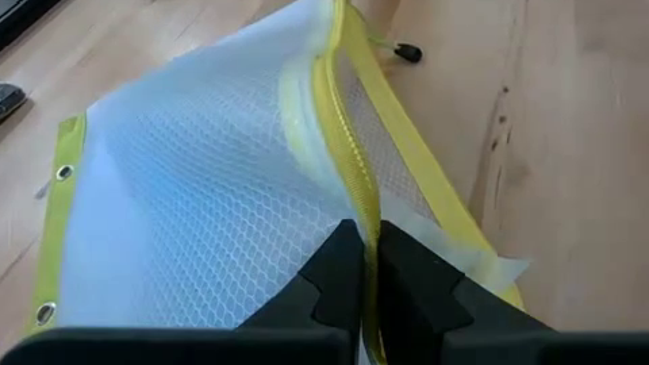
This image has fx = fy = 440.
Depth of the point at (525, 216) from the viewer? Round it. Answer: The camera is 23 centimeters from the point at (525, 216).
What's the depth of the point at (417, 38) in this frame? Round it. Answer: I'd estimate 33 centimeters.
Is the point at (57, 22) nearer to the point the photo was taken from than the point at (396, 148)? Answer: no
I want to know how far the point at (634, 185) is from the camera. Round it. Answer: 22 centimeters, roughly.
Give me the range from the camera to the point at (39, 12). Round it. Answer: It's about 49 centimeters away.
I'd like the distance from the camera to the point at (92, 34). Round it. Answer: Estimated at 44 centimeters.
